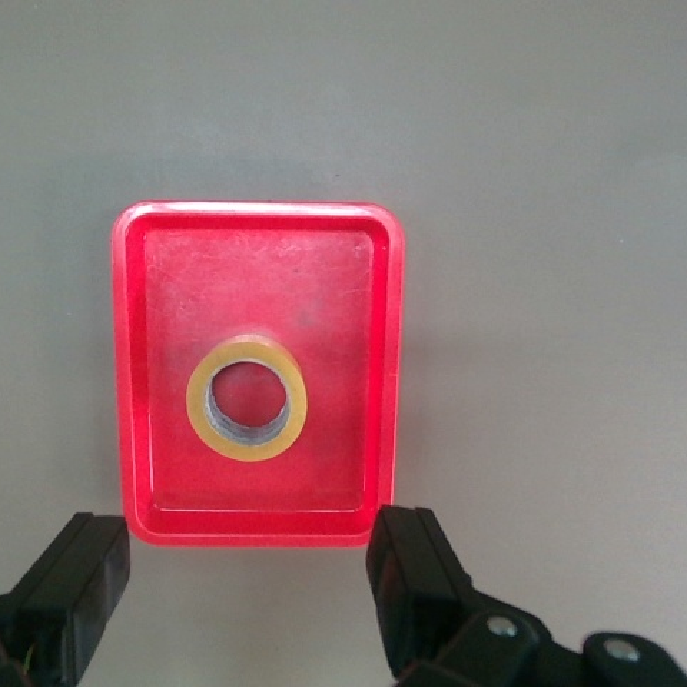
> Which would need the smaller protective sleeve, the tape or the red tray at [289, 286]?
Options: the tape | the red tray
the tape
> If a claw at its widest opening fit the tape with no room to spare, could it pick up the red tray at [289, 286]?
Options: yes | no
no
